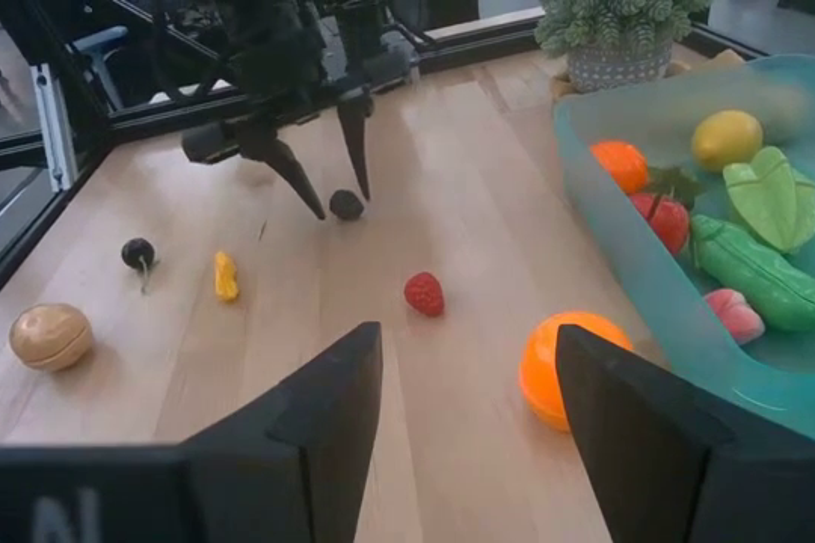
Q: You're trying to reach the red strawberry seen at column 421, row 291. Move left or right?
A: Left
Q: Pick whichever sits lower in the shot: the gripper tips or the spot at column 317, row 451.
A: The spot at column 317, row 451
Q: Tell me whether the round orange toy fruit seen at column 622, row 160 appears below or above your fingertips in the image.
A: Above
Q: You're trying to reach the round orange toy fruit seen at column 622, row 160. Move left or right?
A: Right
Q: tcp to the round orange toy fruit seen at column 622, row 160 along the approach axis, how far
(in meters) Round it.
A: Around 0.25 m
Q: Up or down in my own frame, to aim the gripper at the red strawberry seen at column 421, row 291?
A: Down
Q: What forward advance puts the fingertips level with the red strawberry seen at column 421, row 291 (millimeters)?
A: Around 183 mm
